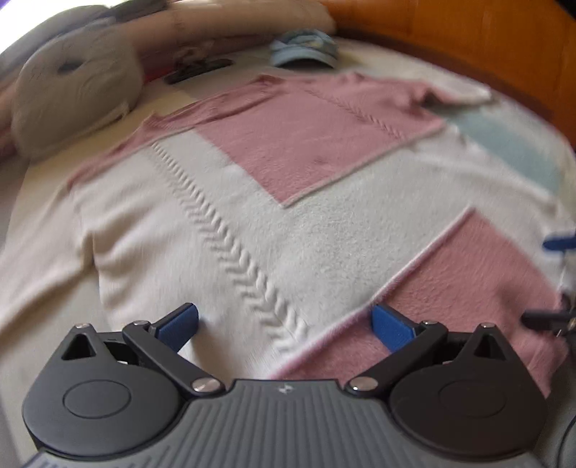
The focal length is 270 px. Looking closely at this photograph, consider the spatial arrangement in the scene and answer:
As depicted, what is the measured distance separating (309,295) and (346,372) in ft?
0.175

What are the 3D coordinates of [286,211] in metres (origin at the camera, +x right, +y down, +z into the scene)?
(0.000, -0.025, 0.215)

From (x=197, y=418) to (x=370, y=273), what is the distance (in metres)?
0.150

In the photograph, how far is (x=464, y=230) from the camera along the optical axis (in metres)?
0.206

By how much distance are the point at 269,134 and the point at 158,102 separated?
28.2 centimetres

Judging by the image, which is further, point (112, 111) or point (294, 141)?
point (112, 111)

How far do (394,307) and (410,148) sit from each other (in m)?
0.223

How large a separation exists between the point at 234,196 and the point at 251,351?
0.136m

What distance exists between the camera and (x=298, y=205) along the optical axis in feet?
0.721

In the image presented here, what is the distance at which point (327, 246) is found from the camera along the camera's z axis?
191 millimetres

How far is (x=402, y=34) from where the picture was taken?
0.656 meters

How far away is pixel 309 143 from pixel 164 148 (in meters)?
0.174

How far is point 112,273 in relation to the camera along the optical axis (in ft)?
0.552

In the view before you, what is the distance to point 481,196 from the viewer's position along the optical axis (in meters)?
0.241

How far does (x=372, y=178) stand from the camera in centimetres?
24.5

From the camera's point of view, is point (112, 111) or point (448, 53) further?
point (448, 53)

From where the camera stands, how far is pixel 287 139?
0.292 m

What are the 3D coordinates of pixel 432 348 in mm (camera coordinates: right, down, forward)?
(49, 35, 75)

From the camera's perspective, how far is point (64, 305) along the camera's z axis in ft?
0.498

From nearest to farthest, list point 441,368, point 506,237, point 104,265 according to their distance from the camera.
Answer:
1. point 441,368
2. point 104,265
3. point 506,237

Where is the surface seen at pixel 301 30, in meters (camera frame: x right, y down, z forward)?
(0.054, -0.697, 0.673)

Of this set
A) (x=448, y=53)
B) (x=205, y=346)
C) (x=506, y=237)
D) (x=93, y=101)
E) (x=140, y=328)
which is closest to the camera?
(x=140, y=328)

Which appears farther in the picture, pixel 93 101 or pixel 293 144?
pixel 93 101
